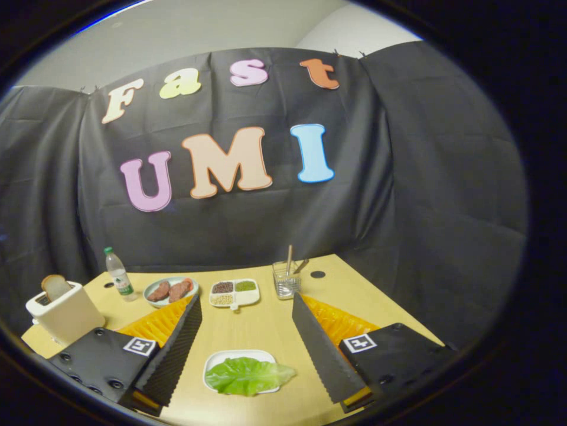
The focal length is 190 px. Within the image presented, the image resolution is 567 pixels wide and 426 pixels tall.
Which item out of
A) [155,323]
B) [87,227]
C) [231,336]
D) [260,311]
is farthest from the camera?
[87,227]

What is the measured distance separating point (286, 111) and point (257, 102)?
0.151 metres

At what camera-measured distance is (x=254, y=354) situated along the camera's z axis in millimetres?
307

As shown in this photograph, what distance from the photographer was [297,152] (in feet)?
2.825

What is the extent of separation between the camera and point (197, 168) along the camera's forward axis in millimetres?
785

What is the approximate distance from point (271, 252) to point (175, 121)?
0.878 m

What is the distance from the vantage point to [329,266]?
0.784 meters

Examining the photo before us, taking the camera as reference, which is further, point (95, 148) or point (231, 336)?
point (95, 148)

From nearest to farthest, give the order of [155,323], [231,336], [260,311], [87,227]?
[155,323]
[231,336]
[260,311]
[87,227]

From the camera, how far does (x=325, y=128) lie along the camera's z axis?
868mm

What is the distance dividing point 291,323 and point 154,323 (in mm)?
450

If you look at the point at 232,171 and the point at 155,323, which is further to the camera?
the point at 232,171

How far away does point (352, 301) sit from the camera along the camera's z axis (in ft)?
1.685

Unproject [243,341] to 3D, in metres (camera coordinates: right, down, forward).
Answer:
(-0.081, 0.349, 0.356)

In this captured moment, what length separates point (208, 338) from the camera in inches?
13.99

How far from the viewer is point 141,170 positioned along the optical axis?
0.735 metres

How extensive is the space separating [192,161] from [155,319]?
84.2cm

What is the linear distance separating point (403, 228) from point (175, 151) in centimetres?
124.3

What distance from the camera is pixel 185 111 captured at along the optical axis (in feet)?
2.393

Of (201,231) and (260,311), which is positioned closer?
(260,311)

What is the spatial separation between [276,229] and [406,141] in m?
0.873

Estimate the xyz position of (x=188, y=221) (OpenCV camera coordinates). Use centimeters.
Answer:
(-43.9, 4.3, 82.0)

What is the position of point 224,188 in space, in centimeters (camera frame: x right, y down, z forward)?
(-25.9, -12.7, 82.2)
